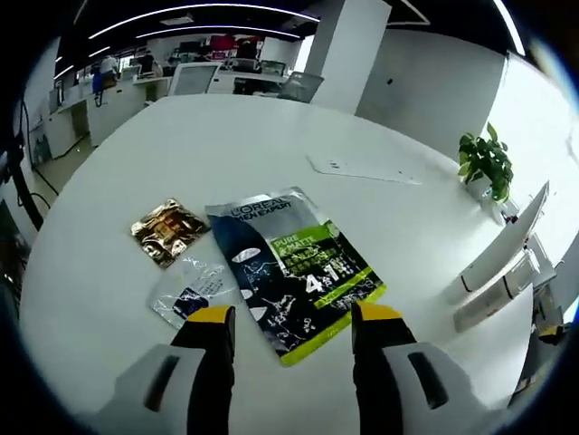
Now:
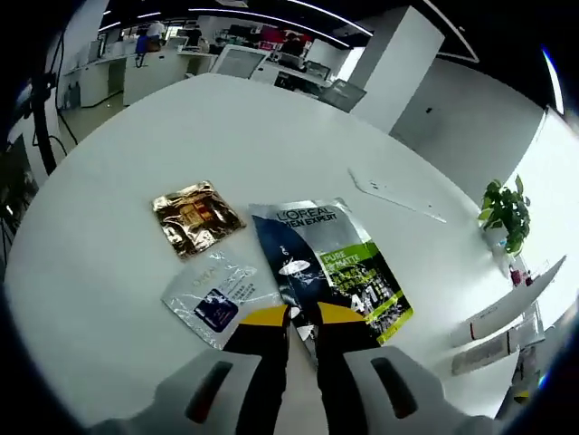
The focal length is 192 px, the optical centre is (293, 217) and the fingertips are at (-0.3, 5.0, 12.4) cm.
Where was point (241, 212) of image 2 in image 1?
[205, 217]
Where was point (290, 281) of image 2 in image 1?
[244, 269]
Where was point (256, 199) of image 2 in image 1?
[215, 202]
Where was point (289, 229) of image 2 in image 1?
[241, 222]
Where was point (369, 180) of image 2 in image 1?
[329, 161]
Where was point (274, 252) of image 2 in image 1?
[229, 245]
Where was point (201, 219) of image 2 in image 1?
[172, 232]
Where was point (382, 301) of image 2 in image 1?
[345, 279]
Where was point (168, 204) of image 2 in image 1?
[143, 227]
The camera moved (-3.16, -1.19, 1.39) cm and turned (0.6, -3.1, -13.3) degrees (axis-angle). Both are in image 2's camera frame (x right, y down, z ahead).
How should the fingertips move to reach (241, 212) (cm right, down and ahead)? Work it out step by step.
Same point in image 1: (205, 217)
Lens distortion: too large to triangulate
Estimated depth ≈ 16.3 cm
Right of the camera ≈ -4.6 cm
Down from the camera ≈ -0.4 cm
Offset = (right, down, depth) − fingertips = (-4.6, -0.4, 16.3) − (-0.3, 5.0, 12.4) = (-4.3, -5.4, 3.9) cm
Between the fingers? no
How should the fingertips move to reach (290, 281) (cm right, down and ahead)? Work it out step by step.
Same point in image 1: (244, 269)
Lens distortion: too large to triangulate
Estimated depth ≈ 13.4 cm
Right of the camera ≈ -0.2 cm
Down from the camera ≈ 4.7 cm
Offset = (right, down, depth) − fingertips = (-0.2, 4.7, 13.4) − (-0.3, 5.0, 12.4) = (0.1, -0.3, 1.0) cm
Between the fingers? maybe
